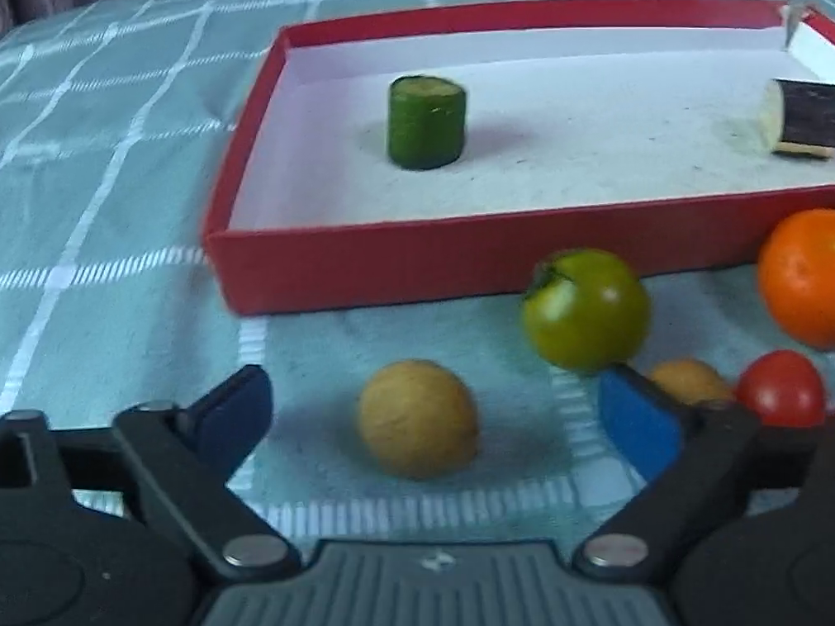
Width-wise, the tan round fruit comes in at 2.8 centimeters.
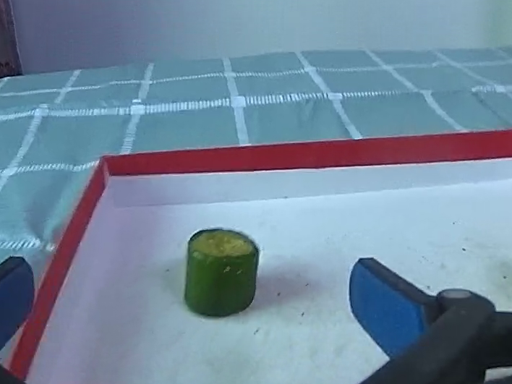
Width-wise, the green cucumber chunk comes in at 3.2 centimeters.
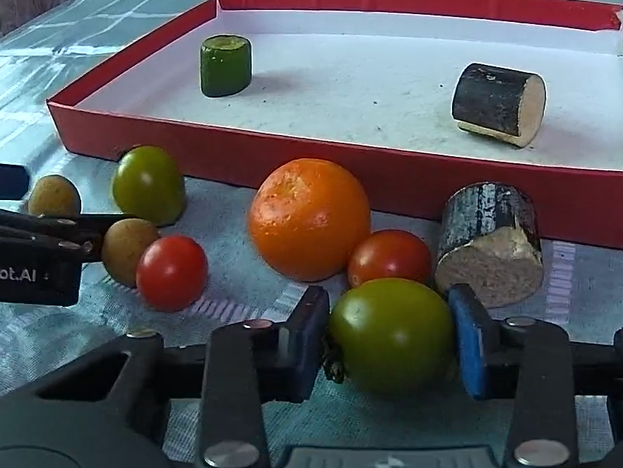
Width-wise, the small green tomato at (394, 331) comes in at 2.8 centimeters.
